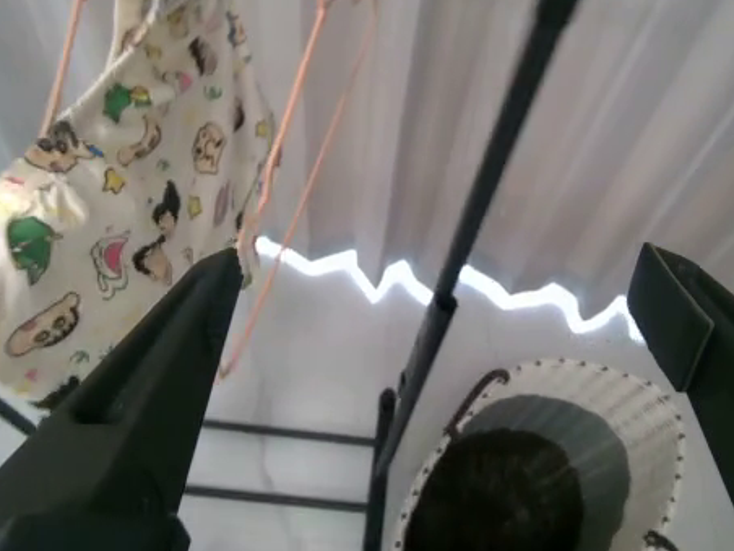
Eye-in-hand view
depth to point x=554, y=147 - 106.1 cm
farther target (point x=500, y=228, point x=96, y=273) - point x=500, y=228
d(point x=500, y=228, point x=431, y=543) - 72.8 cm
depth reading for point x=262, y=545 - 106.6 cm
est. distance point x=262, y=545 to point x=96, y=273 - 85.9 cm
